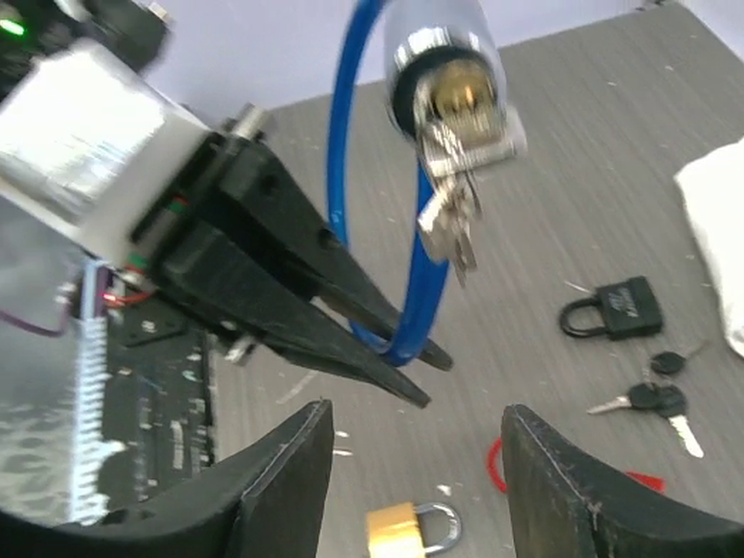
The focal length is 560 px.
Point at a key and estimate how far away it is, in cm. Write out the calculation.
Location: (670, 409)
Endpoints: (665, 387), (685, 451)
Apparent span = √((685 - 665)² + (451 - 387)²) = 67 px
True span ≈ 5.5 cm
Depth = focal length × true span / apparent span = 560 × 5.5 / 67 = 46.0 cm
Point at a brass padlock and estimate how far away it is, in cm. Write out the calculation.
Location: (399, 547)
Endpoints: (369, 544), (460, 520)
Apparent span = √((460 - 369)² + (544 - 520)²) = 94 px
True span ≈ 7.5 cm
Depth = focal length × true span / apparent span = 560 × 7.5 / 94 = 44.7 cm
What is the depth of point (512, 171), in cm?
65.3
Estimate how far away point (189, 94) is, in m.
0.79
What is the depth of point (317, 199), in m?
0.67
